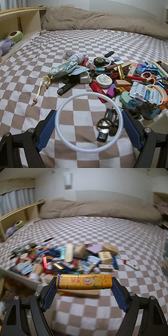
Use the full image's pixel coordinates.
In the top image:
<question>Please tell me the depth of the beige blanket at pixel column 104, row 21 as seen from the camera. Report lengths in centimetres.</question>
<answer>approximately 87.1 cm</answer>
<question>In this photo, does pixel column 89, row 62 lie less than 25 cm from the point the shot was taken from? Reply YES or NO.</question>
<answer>NO</answer>
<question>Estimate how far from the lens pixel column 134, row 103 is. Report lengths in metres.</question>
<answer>approximately 0.177 m</answer>
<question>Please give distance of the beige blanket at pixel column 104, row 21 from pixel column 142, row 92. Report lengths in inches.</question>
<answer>approximately 38.6 in</answer>
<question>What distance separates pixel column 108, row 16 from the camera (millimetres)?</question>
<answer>approximately 885 mm</answer>
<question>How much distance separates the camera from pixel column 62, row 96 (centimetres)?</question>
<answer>approximately 24.2 cm</answer>
